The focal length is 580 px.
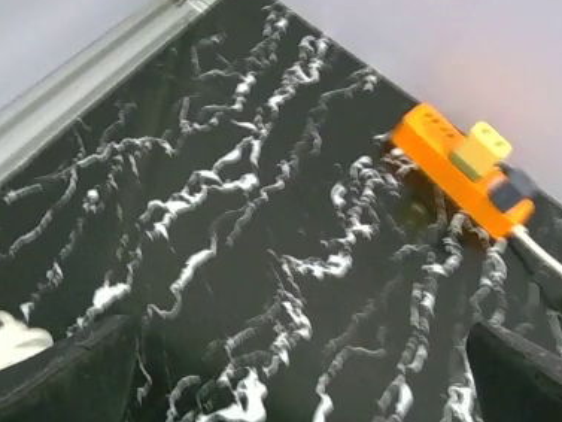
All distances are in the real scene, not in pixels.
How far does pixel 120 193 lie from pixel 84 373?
0.362 meters

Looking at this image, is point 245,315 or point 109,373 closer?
point 109,373

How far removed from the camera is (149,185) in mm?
477

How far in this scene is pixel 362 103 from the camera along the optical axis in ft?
2.075

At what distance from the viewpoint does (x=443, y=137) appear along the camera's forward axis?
59.2 centimetres

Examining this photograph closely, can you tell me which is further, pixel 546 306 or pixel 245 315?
pixel 546 306

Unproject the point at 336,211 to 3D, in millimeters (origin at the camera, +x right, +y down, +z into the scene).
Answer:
(51, 1, 535)

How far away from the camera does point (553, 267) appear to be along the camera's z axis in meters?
0.584

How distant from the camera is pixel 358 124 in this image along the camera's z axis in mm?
611

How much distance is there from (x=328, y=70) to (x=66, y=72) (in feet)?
0.885

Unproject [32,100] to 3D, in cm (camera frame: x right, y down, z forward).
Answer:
(-19.7, -8.7, 47.9)

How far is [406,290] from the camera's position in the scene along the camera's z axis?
51.5 centimetres

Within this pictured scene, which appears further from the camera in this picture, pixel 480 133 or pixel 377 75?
pixel 377 75

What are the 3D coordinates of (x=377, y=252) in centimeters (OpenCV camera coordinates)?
(8.9, 3.8, 52.6)

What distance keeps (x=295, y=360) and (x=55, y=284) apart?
18.1cm

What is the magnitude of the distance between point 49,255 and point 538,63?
0.486 m

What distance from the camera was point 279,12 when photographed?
66.3 centimetres

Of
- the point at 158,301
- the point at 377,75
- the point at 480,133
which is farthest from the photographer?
the point at 377,75

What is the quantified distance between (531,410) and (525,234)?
1.756ft

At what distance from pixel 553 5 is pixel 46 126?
457 mm

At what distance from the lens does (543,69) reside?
0.581m

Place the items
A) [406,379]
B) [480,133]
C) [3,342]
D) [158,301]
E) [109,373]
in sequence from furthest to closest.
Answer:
1. [480,133]
2. [406,379]
3. [158,301]
4. [3,342]
5. [109,373]

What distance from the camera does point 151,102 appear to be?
525 mm
